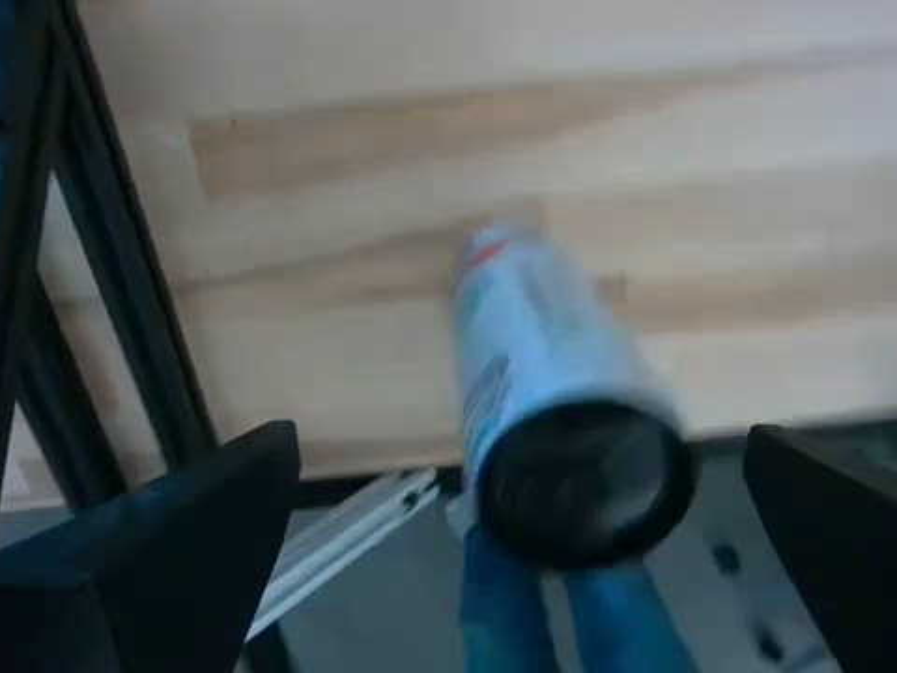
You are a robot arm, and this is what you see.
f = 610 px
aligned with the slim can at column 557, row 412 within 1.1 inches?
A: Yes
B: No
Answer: A
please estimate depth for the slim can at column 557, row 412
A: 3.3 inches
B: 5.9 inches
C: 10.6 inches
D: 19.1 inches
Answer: B
